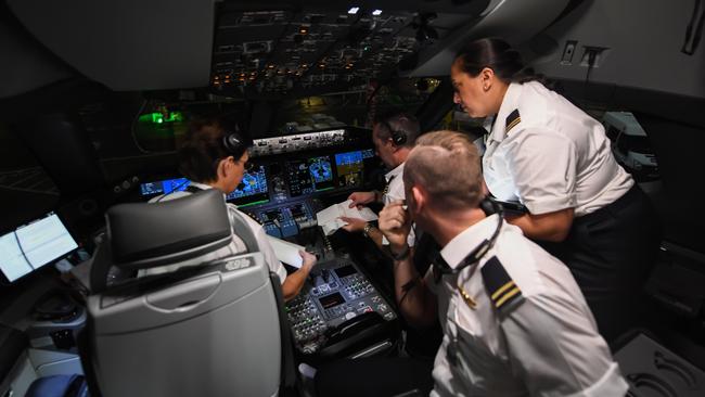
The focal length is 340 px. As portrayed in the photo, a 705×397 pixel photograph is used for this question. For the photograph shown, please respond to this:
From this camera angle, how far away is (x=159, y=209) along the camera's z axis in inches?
35.2

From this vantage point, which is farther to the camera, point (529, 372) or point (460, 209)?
point (460, 209)

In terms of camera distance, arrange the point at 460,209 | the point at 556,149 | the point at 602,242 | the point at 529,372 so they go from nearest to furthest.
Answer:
1. the point at 529,372
2. the point at 460,209
3. the point at 556,149
4. the point at 602,242

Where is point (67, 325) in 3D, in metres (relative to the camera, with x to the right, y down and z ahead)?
(-1.33, 0.60, 1.61)

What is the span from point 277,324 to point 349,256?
1207 millimetres

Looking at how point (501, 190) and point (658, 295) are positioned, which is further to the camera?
point (658, 295)

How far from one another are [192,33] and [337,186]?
143 cm

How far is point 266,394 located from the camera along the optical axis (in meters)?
1.27

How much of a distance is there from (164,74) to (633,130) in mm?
3510

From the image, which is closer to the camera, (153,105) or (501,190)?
(501,190)

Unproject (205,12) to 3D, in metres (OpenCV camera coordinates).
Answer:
(-0.54, -0.69, 1.27)

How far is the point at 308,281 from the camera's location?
2119 mm

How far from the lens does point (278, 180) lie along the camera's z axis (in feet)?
7.78

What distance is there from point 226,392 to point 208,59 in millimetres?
1376

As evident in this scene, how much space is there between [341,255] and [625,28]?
6.88ft

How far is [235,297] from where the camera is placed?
103 cm

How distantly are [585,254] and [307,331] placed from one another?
4.79 feet

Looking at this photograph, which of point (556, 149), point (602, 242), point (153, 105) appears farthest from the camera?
point (153, 105)

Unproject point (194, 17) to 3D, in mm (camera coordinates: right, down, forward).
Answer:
(-593, -678, 1289)

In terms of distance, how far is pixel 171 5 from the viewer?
1.21 m

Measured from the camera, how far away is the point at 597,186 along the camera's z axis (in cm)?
157

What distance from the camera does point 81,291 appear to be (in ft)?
5.84

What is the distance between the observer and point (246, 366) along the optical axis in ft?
3.82
